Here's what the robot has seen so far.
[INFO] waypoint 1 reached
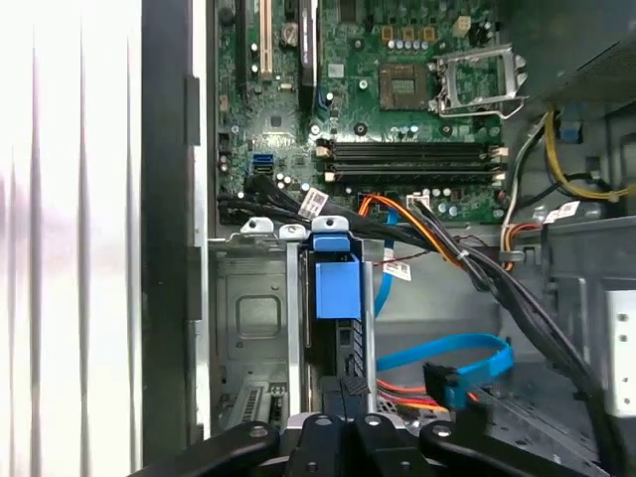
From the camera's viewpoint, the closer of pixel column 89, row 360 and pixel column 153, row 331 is pixel column 153, row 331.
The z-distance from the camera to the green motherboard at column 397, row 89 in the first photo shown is 337 mm.
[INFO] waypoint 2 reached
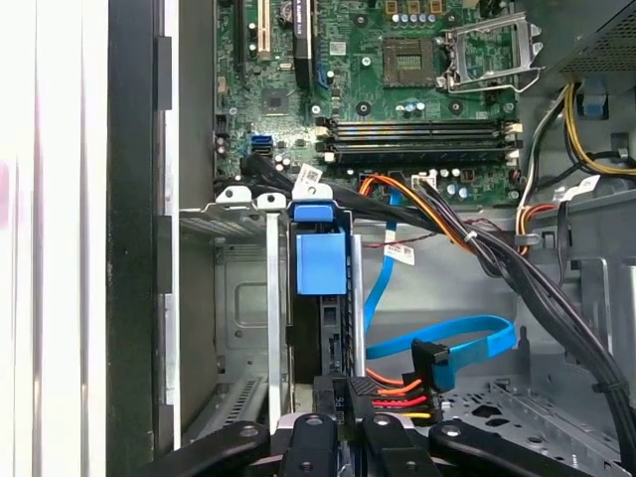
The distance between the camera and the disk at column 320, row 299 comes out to 173 mm.
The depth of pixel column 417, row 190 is 281 mm.
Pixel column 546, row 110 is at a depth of 325 mm.
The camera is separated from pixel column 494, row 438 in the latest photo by 105 mm.
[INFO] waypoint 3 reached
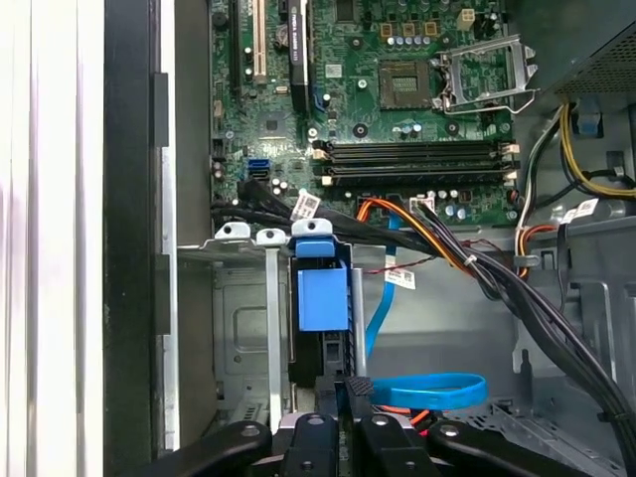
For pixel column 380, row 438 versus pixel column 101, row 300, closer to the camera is pixel column 380, row 438.
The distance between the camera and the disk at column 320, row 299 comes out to 167 mm.
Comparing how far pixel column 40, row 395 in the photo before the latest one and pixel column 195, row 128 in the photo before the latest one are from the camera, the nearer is pixel column 195, row 128 in the photo before the latest one.
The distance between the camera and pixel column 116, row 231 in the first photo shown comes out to 334 mm.
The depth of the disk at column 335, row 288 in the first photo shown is 184 mm.
